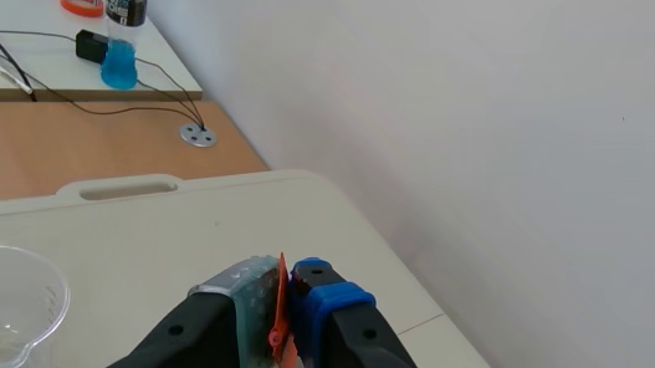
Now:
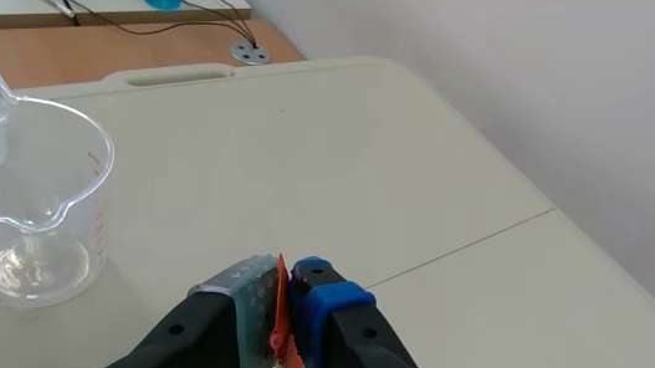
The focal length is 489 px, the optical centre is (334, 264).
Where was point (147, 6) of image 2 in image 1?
[104, 86]
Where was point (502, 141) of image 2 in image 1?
[413, 240]
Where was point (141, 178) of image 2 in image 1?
[88, 289]
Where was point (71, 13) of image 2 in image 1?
[29, 89]
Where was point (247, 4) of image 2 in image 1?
[199, 86]
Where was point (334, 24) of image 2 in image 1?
[277, 118]
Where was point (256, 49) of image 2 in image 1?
[204, 131]
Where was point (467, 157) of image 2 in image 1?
[374, 266]
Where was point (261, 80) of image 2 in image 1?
[201, 193]
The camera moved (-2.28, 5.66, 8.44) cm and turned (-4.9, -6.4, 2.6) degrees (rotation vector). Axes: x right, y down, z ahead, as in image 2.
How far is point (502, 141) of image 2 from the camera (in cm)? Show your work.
Match in image 1: (413, 240)
Lens distortion: small
Corrected for the turn = (413, 240) rotated by (4.9, 6.4, -2.6) degrees = (469, 192)
Disparity in y = 192 − 141 = 51 px
Pixels from centre = 192 − 264 = -72 px
Depth = (focal length × move down − pixels from centre × move ahead) ÷ disparity = (489 × 5.66 − (-72) × 8.44) ÷ 51 = (2767.74 − (-607.68)) ÷ 51 = 3375.42 ÷ 51 = 66.2 cm
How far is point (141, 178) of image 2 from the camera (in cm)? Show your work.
Match in image 1: (88, 289)
Lens distortion: small
Corrected for the turn = (88, 289) rotated by (4.9, 6.4, -2.6) degrees = (154, 256)
Disparity in y = 256 − 178 = 78 px
Pixels from centre = 256 − 264 = -8 px
Depth = (focal length × move down − pixels from centre × move ahead) ÷ disparity = (489 × 5.66 − (-8) × 8.44) ÷ 78 = (2767.74 − (-67.52)) ÷ 78 = 2835.26 ÷ 78 = 36.3 cm
